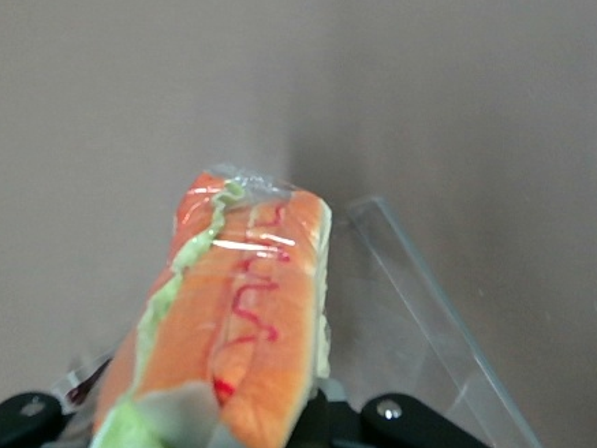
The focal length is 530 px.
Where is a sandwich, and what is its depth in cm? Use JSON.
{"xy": [205, 391], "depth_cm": 8.9}
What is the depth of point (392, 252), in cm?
36.7
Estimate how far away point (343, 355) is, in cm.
36.4
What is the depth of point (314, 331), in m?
0.11
